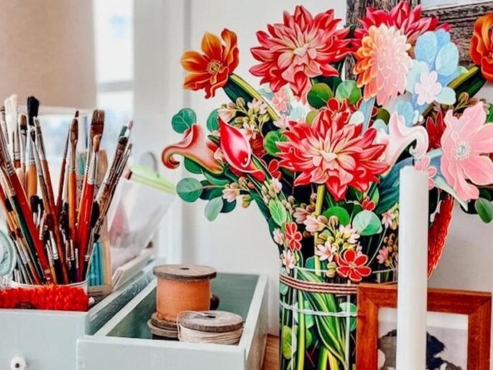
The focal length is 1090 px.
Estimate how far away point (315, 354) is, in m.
1.135
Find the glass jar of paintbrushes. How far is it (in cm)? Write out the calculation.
Position in the image: (40, 211)
Edges: (31, 307), (38, 102)
Apparent size = √((38 − 31)² + (307 − 102)²) = 205 px
Real size ≈ 22.9 cm
Depth = focal length × real size / apparent size = 1090 × 22.9 / 205 = 121.8 cm
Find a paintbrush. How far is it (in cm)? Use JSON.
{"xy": [9, 171], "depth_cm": 118.6}
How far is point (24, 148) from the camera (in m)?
1.217
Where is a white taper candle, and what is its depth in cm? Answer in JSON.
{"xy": [411, 304], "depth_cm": 90.0}
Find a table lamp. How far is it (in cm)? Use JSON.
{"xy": [3, 29], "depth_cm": 155.7}
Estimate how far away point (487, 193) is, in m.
1.074
